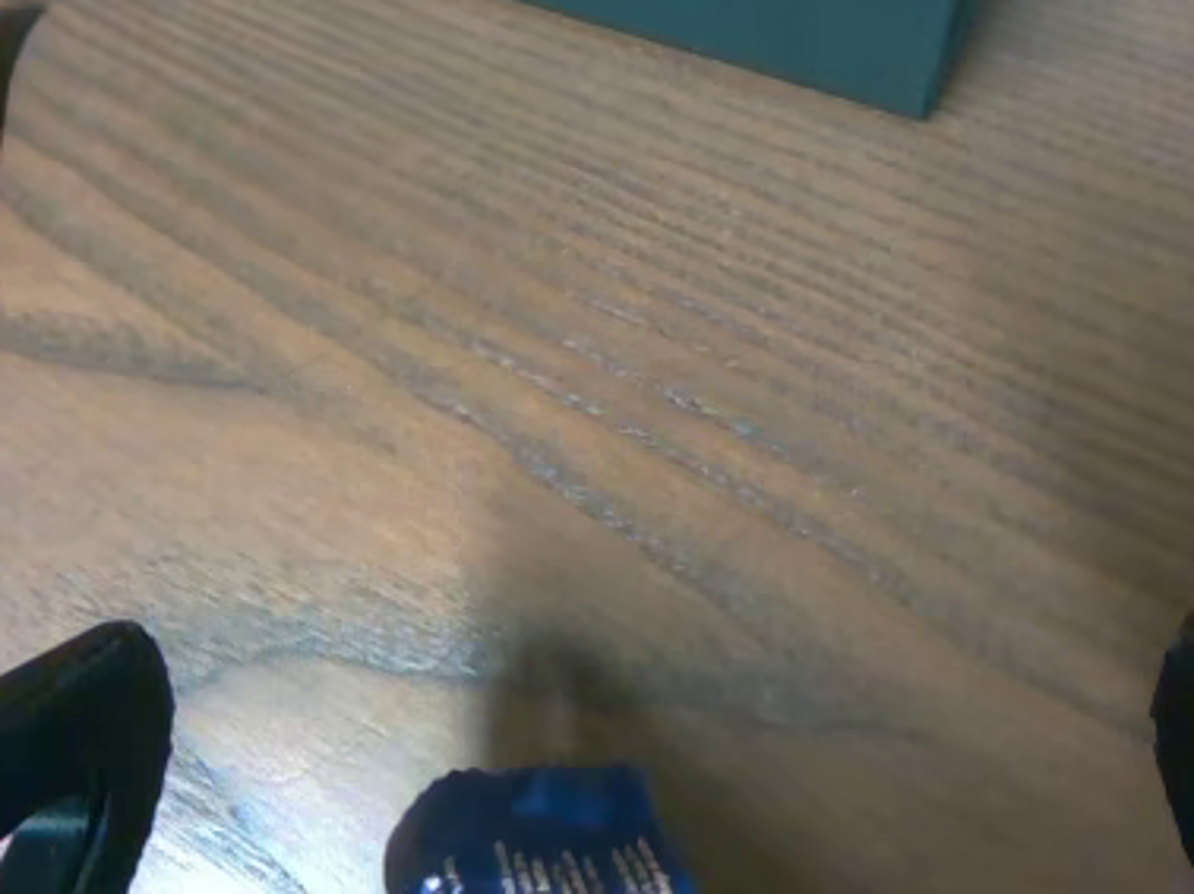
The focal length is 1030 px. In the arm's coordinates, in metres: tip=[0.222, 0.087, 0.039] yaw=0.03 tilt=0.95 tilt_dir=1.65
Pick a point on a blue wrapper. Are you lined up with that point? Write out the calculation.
Blue wrapper: pixel (538, 841)
Going straight down, the gripper lands at: (679, 763)
Error right in the picture ~ -0.015 m
Error up in the picture ~ -0.011 m
Picture right, in the arm's axes = (cos(yaw), sin(yaw)) = (cos(0.03), sin(0.03)) = (1.000, 0.030)
Picture up, in the arm's axes = (-sin(yaw), cos(yaw)) = (-0.030, 1.000)
Move = error right * picture right + error up * picture up = -0.015 * (1.000, 0.030) + (-0.011) * (-0.030, 1.000) = (-0.015, -0.011) m
New position = tip + move = (0.222, 0.087) + (-0.015, -0.011) = (0.207, 0.076) m
Distance to move = sqrt((-0.015)**2 + (-0.011)**2) = 0.019 m
Lined up (within 0.02 m)? 0.019 < 0.02, so yes
